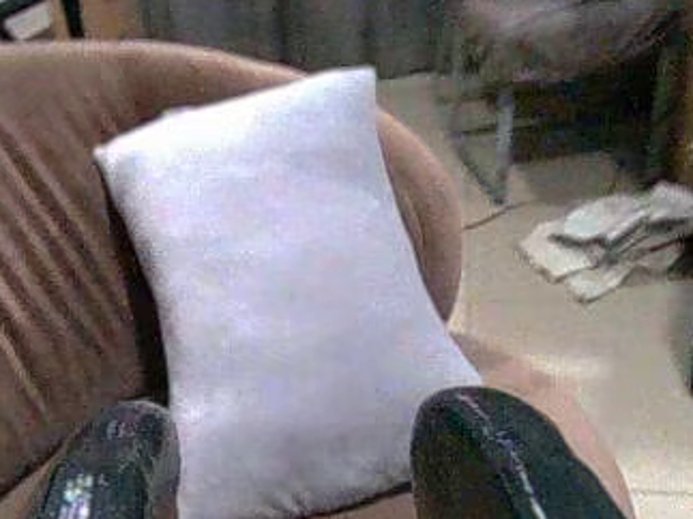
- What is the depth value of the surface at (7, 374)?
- 74.9 cm
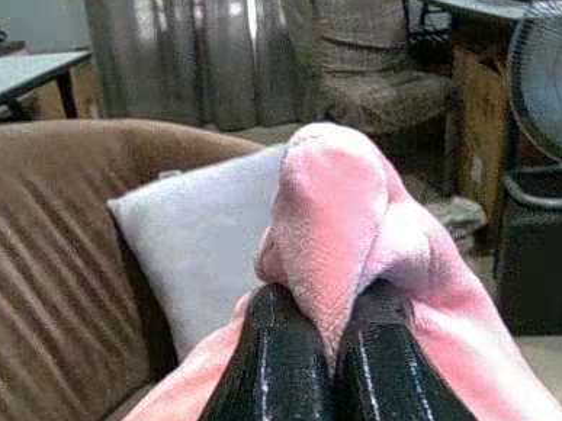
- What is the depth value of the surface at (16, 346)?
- 64.0 cm
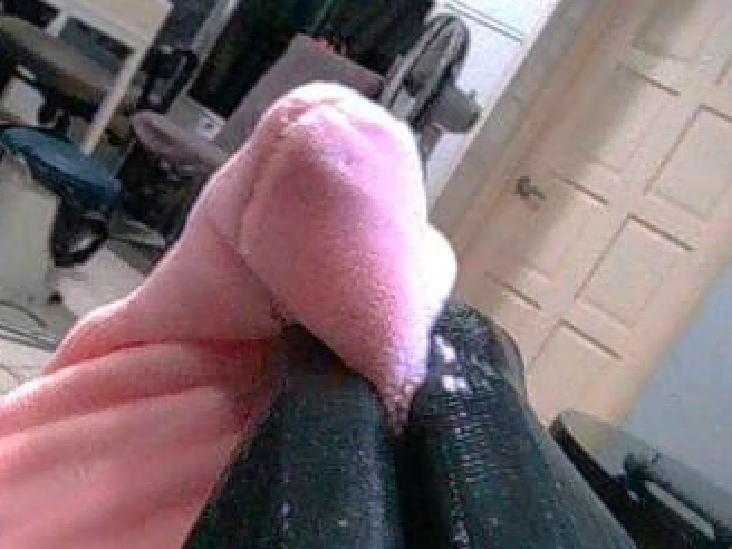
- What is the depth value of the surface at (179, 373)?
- 10.5 cm
